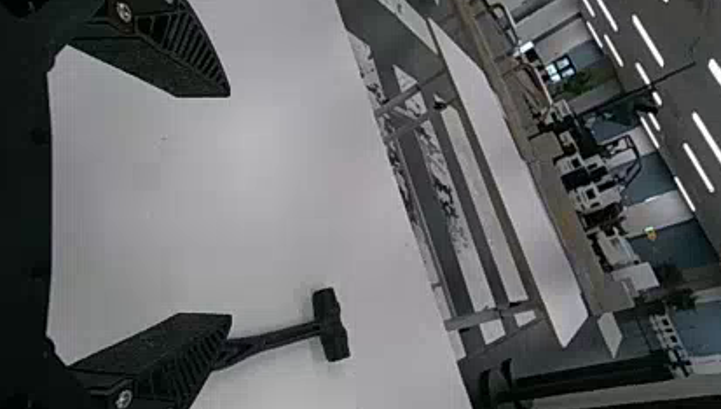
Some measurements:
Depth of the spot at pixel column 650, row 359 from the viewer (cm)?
212.6 cm.
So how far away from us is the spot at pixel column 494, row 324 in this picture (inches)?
104.2 in.
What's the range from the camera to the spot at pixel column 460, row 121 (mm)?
4002 mm.
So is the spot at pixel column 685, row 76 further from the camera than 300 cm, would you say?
Yes.
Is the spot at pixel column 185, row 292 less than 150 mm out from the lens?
No.
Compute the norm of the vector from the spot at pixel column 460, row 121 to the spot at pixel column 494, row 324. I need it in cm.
219.8 cm.
